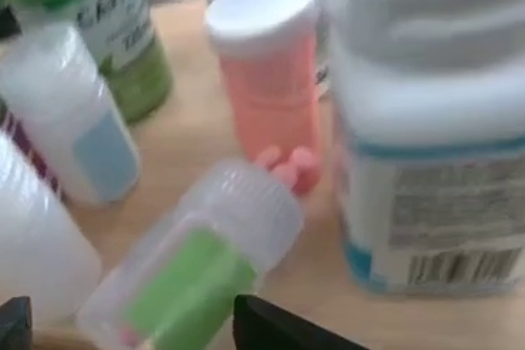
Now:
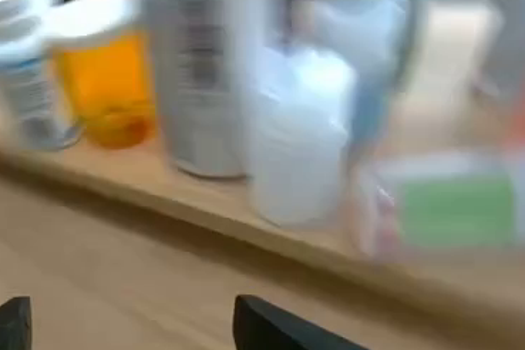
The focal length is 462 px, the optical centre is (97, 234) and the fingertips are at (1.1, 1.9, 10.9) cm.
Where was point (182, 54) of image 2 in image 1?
out of view
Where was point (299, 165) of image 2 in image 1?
[33, 252]
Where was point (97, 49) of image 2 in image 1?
out of view
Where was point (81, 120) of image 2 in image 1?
out of view
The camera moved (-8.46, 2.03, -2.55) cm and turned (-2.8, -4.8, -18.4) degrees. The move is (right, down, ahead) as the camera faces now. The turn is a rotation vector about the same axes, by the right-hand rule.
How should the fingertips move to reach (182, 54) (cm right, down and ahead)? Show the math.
In image 1: out of view, so can't triangulate
Estimated depth ≈ 16.8 cm
Right of the camera = (x - centre x) × depth / focal length = (182 - 97) × 16.8 / 462 = 3.1 cm
Down from the camera = (y - centre y) × depth / focal length = (54 - 234) × 16.8 / 462 = -6.5 cm
Offset = (right, down, depth) - fingertips = (3.1, -6.5, 16.8) - (1.1, 1.9, 10.9) = (2.0, -8.4, 5.9) cm
Between the fingers? no
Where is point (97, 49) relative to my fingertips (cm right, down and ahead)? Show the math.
In image 1: out of view, so can't triangulate
Estimated depth ≈ 20.5 cm
Right of the camera = (x - centre x) × depth / focal length = (97 - 97) × 20.5 / 462 = 0.0 cm
Down from the camera = (y - centre y) × depth / focal length = (49 - 234) × 20.5 / 462 = -8.2 cm
Offset = (right, down, depth) - fingertips = (0.0, -8.2, 20.5) - (1.1, 1.9, 10.9) = (-1.1, -10.1, 9.6) cm
Between the fingers? no
